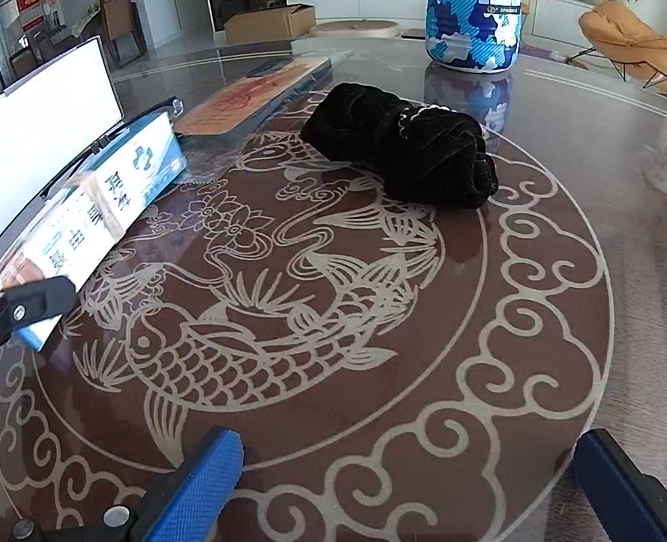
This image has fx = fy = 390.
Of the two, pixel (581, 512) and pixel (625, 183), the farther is pixel (625, 183).
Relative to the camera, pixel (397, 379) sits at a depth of 12.7 cm.
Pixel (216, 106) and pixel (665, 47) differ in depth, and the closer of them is pixel (216, 106).
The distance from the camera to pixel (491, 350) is 12.9 cm.
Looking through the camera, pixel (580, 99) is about 27.5 cm away.
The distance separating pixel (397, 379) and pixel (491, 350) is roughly 3.6 cm.
